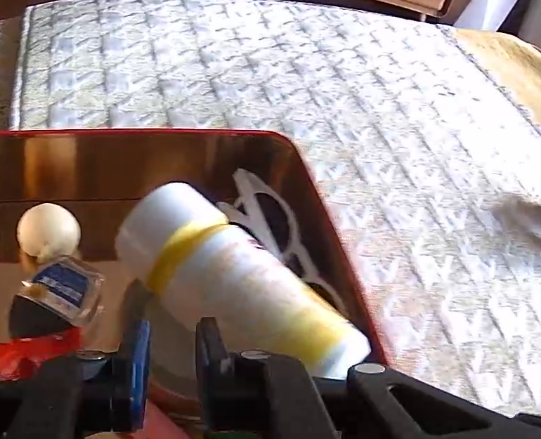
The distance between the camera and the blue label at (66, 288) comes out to 23.2 centimetres.
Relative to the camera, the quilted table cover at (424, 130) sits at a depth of 45.7 centimetres.
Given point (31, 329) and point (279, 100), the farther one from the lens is point (279, 100).
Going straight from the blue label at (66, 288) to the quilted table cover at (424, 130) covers 34.4 centimetres.
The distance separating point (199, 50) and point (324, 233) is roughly 26.2 centimetres.
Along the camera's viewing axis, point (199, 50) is 44.9 centimetres out.
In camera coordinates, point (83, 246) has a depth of 27.3 centimetres.
